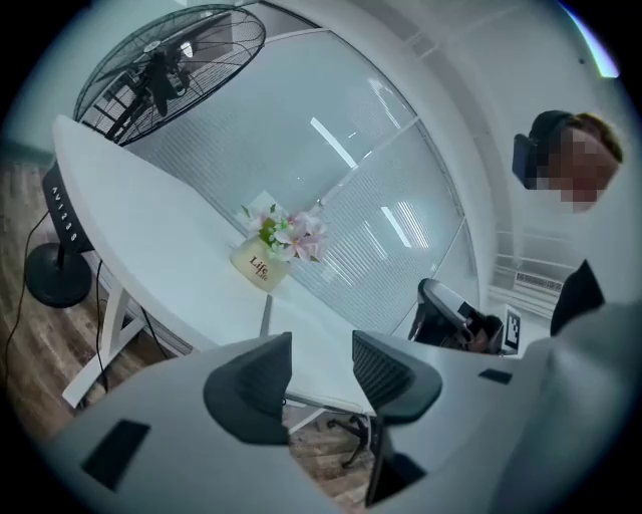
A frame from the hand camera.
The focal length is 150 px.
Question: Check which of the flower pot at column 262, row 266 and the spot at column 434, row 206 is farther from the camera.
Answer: The spot at column 434, row 206.

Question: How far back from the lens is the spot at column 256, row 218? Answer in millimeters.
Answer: 249 mm.

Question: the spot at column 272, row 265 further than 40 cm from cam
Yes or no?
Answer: No.

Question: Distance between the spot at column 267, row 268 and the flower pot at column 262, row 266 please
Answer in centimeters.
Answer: 1.1 cm.

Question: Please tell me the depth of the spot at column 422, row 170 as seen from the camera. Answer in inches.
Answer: 37.3 in.

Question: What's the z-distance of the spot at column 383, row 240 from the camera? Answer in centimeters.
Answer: 91.6 cm.

